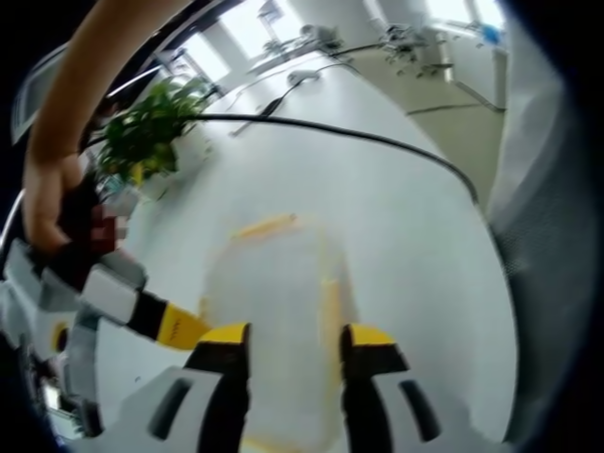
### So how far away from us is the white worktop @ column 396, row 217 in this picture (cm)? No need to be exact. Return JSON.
{"result_cm": 20}

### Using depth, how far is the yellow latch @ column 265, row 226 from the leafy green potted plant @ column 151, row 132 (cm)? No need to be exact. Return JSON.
{"result_cm": 43}

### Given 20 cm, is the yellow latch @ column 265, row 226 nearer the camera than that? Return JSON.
{"result": false}

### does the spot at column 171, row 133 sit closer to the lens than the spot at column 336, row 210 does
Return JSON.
{"result": false}

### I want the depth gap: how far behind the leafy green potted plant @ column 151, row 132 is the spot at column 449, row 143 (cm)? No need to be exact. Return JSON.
{"result_cm": 74}

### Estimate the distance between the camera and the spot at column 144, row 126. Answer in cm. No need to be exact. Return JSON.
{"result_cm": 34}

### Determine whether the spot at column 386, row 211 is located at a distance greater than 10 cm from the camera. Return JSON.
{"result": true}

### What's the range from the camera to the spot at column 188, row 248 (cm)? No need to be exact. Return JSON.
{"result_cm": 34}

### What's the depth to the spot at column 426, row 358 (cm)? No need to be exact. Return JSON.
{"result_cm": 12}

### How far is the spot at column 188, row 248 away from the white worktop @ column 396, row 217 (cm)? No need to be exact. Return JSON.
{"result_cm": 35}

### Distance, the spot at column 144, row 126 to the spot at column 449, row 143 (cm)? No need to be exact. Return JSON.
{"result_cm": 178}

